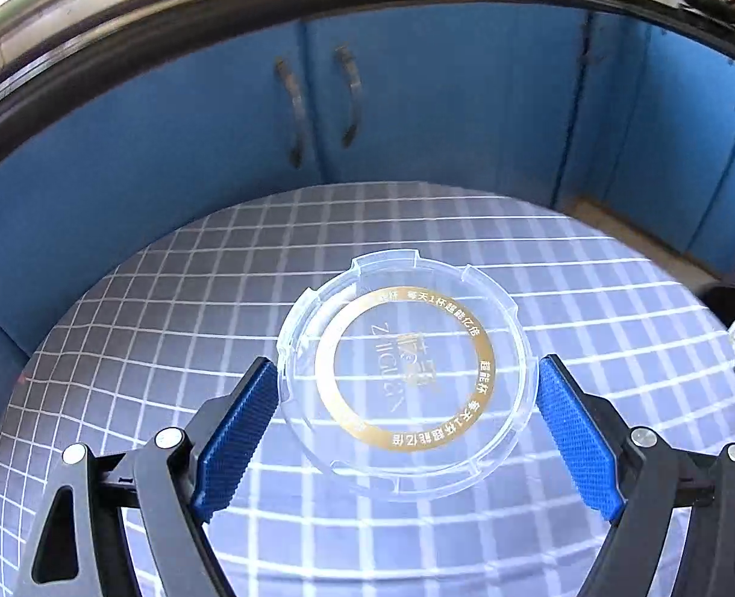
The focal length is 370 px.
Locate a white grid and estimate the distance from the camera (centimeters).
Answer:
(619, 304), 20.7 centimeters

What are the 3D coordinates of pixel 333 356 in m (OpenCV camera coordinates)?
(-0.011, 0.018, 0.116)

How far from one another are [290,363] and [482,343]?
0.201 feet

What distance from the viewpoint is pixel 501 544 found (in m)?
0.133

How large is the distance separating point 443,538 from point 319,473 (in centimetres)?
6.6

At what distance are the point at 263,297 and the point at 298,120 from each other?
0.600ft

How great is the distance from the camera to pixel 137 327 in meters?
0.231

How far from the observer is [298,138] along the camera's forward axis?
336 millimetres

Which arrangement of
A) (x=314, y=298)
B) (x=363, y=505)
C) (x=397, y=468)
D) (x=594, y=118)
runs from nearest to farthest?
(x=397, y=468)
(x=314, y=298)
(x=363, y=505)
(x=594, y=118)

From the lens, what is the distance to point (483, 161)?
0.588m

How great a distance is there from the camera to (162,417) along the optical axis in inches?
7.35

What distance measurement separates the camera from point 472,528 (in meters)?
0.141

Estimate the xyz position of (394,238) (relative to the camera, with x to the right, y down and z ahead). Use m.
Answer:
(0.019, -0.043, 0.264)

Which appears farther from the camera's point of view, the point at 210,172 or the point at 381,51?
the point at 381,51

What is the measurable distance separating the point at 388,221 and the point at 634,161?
118.3 cm

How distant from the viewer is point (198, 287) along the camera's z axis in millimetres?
249

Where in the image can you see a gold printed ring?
(405, 385)

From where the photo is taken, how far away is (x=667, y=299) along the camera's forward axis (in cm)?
20.3

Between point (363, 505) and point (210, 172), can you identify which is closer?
point (363, 505)
